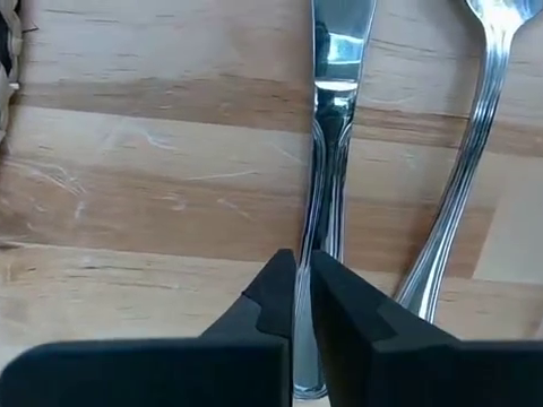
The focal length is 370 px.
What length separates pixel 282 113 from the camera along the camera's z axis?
0.352 ft

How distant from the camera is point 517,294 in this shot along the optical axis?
0.424ft

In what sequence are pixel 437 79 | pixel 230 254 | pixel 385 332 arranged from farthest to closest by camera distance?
pixel 230 254
pixel 437 79
pixel 385 332

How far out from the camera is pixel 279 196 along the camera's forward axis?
4.58 inches

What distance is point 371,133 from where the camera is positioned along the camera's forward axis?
10.9 centimetres

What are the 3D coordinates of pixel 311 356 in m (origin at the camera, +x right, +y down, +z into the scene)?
(0.014, 0.054, 0.128)

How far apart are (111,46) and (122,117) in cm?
1.9

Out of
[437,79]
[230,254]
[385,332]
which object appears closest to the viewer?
[385,332]

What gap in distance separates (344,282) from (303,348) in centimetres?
5.6

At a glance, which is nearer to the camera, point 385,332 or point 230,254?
point 385,332

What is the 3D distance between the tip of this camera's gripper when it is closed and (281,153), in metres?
0.035

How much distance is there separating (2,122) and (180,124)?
5.0 cm

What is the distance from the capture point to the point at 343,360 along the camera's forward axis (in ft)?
0.223

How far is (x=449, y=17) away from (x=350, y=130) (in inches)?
1.55

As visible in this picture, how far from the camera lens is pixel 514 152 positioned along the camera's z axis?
0.364 feet

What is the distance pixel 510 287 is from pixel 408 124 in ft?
0.237

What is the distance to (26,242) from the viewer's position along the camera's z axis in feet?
0.398

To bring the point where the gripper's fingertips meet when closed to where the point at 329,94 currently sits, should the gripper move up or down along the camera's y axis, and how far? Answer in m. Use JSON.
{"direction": "up", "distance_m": 0.050}

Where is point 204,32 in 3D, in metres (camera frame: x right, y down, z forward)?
(-0.018, -0.047, 0.100)

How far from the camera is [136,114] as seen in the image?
0.107 meters

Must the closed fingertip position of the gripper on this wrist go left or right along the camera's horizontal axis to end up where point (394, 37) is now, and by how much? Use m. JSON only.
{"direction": "right", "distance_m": 0.022}

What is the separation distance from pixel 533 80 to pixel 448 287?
0.231 feet

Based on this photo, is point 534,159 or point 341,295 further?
point 534,159

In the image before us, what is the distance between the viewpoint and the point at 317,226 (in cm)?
11.7

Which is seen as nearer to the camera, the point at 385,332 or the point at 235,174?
the point at 385,332

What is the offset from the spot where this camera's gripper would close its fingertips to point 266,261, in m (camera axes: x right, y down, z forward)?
(-0.013, 0.001, 0.016)

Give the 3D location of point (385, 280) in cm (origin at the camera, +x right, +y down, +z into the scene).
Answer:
(4.0, 2.7, 12.7)
